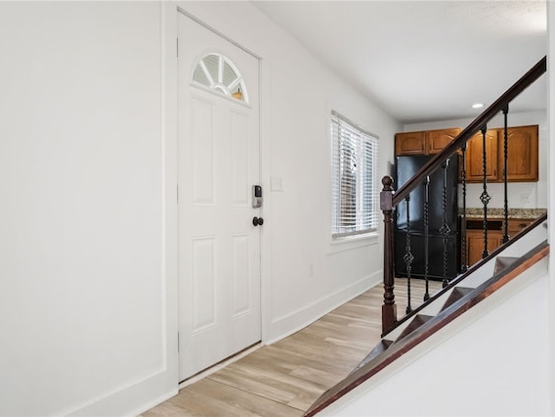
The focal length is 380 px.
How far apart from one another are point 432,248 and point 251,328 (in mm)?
3539

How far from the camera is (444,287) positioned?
2.62m

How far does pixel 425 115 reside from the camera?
20.2ft

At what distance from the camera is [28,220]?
5.03 feet

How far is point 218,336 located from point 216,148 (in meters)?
1.26

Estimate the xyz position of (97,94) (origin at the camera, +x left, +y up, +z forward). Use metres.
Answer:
(0.85, 0.54, 1.79)

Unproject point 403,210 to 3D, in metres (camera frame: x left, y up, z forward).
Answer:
(-1.89, -0.04, 5.68)

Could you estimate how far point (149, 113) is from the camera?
2039mm

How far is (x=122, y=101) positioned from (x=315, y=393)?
1.89 m

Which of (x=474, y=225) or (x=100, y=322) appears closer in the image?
(x=100, y=322)

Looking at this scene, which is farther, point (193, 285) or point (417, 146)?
point (417, 146)

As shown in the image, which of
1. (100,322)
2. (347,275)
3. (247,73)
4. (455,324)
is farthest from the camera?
(347,275)

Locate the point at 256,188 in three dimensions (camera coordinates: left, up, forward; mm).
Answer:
(161, 153, 2885)

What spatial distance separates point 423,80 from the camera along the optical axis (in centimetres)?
441

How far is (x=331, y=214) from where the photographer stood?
4090 millimetres

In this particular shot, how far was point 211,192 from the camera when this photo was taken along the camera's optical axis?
8.20 feet

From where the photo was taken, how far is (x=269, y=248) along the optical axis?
3.01 metres

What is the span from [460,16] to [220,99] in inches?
78.8

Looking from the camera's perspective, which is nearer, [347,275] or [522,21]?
[522,21]

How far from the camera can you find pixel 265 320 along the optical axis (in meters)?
2.97

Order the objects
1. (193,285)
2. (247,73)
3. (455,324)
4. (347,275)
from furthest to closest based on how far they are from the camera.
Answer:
(347,275), (247,73), (193,285), (455,324)

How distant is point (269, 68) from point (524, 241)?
2226 millimetres

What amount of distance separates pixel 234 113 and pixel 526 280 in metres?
2.27
